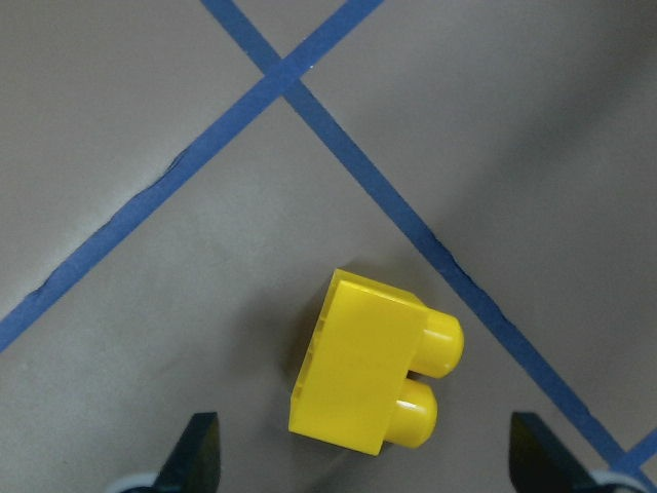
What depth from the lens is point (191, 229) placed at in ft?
0.676

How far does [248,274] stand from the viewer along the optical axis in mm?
209

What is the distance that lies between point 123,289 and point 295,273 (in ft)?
0.246

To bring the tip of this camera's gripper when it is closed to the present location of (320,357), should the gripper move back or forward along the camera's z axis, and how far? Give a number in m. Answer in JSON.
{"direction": "forward", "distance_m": 0.020}

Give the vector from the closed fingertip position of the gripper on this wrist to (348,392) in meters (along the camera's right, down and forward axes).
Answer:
(-0.006, -0.002, 0.021)

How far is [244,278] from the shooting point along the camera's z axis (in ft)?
0.686

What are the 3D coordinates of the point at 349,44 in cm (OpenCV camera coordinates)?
(0.8, -8.6, 20.1)

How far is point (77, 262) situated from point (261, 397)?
100 mm

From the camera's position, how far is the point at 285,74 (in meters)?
0.201

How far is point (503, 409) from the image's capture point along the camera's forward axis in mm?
220

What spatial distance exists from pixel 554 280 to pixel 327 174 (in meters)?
0.113

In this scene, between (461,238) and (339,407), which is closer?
(339,407)

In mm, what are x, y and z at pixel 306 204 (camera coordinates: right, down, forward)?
(-11, -19, 207)

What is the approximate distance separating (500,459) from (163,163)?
0.666 ft

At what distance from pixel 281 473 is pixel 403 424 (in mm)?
68

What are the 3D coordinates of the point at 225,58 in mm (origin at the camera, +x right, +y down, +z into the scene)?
(-44, -80, 200)

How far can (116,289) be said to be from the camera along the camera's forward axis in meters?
0.207

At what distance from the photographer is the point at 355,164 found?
0.676 ft

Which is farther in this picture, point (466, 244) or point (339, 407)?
point (466, 244)

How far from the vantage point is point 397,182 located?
208 mm

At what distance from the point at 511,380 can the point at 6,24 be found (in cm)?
26.6

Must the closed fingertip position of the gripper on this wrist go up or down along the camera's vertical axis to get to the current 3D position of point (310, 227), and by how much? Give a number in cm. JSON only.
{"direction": "up", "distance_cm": 6.7}

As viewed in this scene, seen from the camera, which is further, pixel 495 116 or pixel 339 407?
pixel 495 116

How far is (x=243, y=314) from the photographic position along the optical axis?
0.210m

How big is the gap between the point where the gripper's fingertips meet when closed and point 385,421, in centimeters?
2.6
